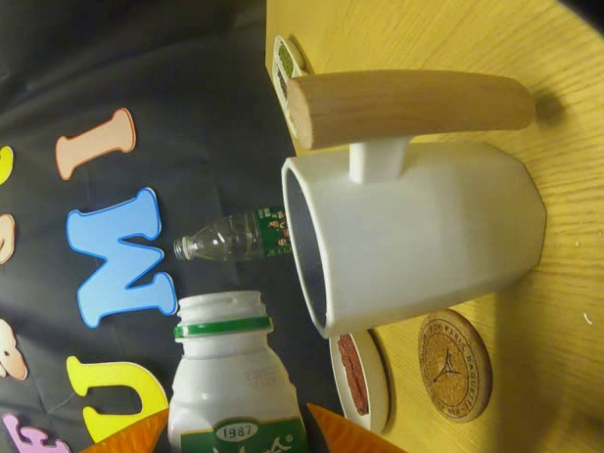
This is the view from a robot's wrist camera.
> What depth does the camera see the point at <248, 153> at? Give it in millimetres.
754 mm, roughly.
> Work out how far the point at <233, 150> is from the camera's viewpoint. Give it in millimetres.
The point at <233, 150> sits about 753 mm away.
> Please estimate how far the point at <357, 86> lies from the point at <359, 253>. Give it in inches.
Around 2.1 in, point to point.
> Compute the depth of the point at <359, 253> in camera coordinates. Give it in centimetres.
9.6 cm or so.
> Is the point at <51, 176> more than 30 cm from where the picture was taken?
Yes.
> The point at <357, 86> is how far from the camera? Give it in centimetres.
The point at <357, 86> sits about 7.3 cm away.
